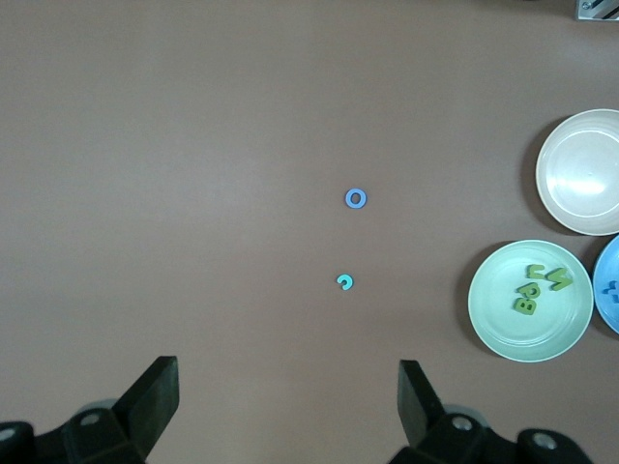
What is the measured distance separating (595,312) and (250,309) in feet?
1.890

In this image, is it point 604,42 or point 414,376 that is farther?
point 604,42

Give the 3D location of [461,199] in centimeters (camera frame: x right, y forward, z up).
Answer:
(24.6, 61.7, 6.0)

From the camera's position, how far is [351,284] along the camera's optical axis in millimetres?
620

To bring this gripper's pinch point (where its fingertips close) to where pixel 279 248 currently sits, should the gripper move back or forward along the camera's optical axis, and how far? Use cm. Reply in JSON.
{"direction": "forward", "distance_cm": 46.4}

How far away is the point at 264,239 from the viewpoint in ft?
2.061

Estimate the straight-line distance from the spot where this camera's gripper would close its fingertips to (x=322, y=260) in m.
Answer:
0.464

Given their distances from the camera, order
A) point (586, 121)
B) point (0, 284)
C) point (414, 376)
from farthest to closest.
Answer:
1. point (0, 284)
2. point (586, 121)
3. point (414, 376)

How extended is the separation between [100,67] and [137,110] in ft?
0.319

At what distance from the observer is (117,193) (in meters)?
0.632

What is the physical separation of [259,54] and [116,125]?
26.8 cm

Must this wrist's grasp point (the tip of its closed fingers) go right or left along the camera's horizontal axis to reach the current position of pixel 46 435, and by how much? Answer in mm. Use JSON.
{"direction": "left", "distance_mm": 65}

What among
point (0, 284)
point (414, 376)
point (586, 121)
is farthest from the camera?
point (0, 284)

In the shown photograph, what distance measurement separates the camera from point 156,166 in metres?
0.628

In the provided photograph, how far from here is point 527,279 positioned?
2.013ft

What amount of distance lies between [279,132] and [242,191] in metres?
0.115

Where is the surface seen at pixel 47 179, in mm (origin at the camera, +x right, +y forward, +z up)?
(-452, 635, 97)

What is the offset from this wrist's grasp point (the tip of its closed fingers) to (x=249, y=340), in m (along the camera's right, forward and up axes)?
(-0.097, 0.471, -0.116)

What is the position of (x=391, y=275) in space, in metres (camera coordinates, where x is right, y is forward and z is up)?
(0.131, 0.625, -0.067)

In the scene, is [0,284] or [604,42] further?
[0,284]

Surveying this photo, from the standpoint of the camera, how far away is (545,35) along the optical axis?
0.603 meters

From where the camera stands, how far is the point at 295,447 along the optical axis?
64.0cm

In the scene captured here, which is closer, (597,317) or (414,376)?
(414,376)

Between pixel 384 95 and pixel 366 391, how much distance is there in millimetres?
497

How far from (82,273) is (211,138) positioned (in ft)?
1.050

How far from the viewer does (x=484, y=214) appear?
0.617 m

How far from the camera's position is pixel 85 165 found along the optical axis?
63.2 centimetres
